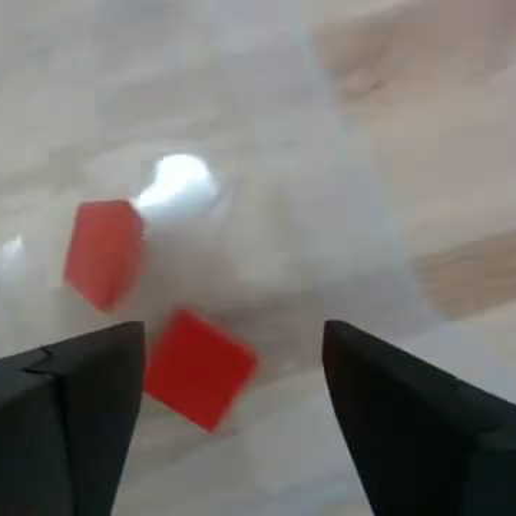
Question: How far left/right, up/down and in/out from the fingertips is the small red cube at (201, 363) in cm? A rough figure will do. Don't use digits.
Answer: left: one centimetre; down: three centimetres; forward: three centimetres

